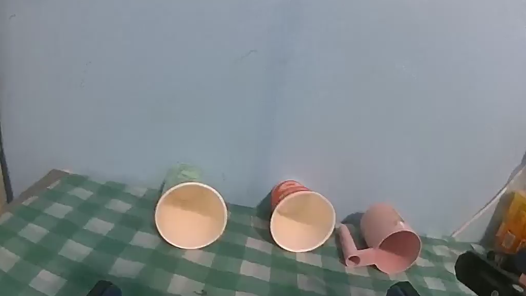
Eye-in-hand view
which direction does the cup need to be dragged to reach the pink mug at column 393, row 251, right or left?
right
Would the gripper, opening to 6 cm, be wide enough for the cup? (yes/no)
no
